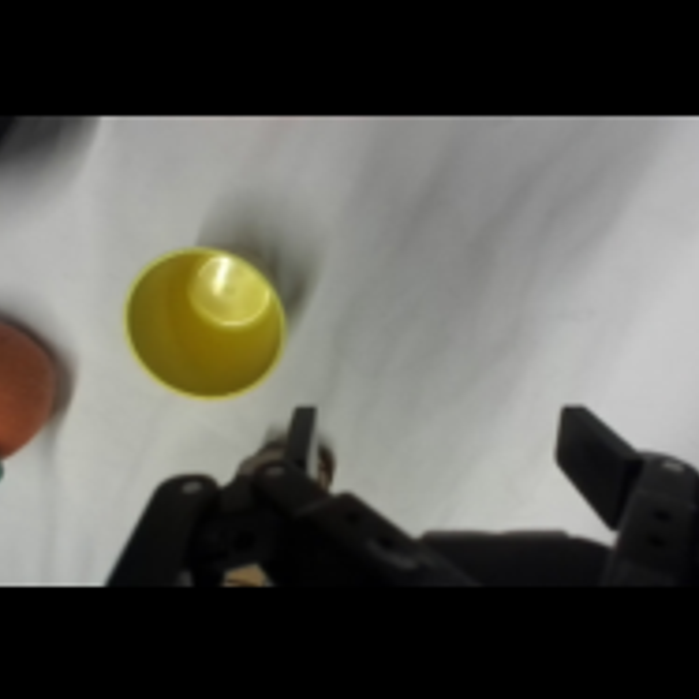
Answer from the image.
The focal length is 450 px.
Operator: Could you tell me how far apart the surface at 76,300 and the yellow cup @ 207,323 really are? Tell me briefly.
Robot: 0.086 meters
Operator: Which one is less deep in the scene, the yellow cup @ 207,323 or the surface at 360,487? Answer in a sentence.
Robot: The closer one is the yellow cup @ 207,323.
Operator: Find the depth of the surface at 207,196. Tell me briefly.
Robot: Approximately 0.281 meters.
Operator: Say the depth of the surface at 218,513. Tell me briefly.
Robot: 0.100 meters from the camera.
